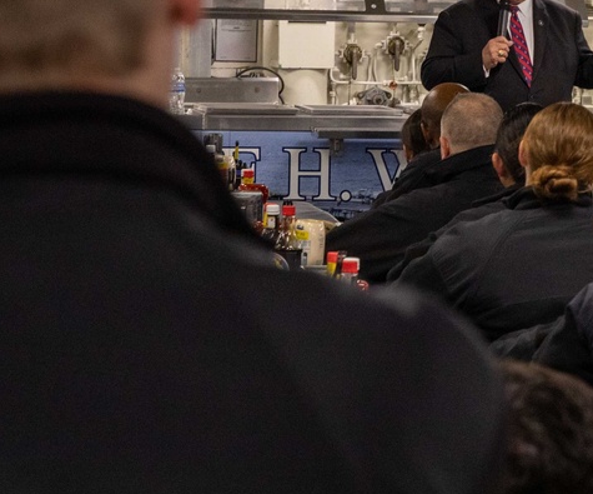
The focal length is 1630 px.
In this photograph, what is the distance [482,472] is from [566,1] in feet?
31.2

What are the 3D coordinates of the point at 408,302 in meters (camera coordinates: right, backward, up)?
(0.07, -1.02, -0.03)

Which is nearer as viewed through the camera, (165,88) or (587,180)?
(165,88)

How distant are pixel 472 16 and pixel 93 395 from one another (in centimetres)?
637

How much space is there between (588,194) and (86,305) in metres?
3.65

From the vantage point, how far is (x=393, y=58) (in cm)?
1436

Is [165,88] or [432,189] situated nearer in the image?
[165,88]

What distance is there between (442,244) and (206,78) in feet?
28.5

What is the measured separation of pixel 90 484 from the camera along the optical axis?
93cm

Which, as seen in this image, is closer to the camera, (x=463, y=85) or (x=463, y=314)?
(x=463, y=314)

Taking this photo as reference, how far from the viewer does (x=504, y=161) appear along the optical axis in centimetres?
498

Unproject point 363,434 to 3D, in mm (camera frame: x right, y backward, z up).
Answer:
(39, -949, -108)

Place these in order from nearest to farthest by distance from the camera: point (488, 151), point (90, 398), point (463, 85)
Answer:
1. point (90, 398)
2. point (488, 151)
3. point (463, 85)

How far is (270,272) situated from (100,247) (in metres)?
0.10

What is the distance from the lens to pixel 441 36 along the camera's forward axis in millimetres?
7141

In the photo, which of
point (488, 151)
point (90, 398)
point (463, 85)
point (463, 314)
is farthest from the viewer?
point (463, 85)

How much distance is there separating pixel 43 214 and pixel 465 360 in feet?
0.89

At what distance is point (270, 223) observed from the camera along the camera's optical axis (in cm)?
586

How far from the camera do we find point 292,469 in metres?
0.94

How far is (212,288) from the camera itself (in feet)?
3.19

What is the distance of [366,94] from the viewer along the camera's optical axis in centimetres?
1299

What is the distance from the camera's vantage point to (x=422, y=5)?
9713mm

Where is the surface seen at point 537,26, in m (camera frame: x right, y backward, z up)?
(1.07, -7.16, 0.97)
